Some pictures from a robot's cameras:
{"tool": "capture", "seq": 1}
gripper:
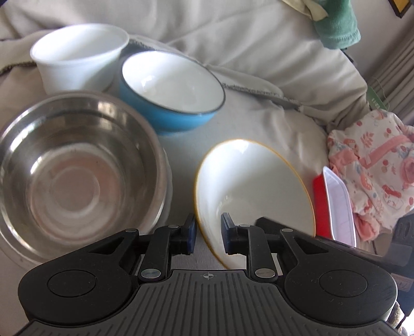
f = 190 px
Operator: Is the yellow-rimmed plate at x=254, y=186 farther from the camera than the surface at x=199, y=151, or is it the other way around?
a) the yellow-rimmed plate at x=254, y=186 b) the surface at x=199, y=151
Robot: b
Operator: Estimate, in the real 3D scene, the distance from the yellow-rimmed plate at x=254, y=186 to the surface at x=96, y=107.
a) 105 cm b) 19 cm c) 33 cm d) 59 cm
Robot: b
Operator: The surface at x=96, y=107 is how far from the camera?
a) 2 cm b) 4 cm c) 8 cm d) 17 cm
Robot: d
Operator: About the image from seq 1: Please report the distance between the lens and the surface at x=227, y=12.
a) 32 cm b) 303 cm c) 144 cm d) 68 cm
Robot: a
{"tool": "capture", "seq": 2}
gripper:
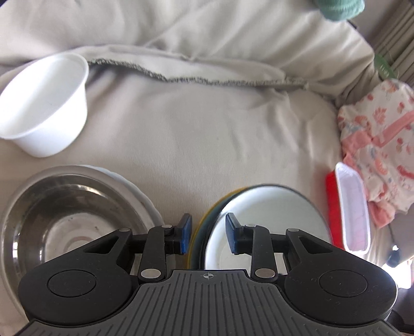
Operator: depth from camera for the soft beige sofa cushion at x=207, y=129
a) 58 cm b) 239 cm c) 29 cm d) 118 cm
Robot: c
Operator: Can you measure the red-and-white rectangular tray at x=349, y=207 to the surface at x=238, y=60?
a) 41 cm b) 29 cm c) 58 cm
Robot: a
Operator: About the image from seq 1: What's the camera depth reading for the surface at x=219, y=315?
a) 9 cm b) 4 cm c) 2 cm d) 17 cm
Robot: b
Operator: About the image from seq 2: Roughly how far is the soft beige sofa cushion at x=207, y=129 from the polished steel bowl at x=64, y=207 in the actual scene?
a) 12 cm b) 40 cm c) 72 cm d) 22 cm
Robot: d
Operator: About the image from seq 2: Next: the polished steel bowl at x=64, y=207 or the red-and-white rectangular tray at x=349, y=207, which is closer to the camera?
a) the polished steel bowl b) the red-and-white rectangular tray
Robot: a
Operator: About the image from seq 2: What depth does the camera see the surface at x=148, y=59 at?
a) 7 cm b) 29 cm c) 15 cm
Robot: b
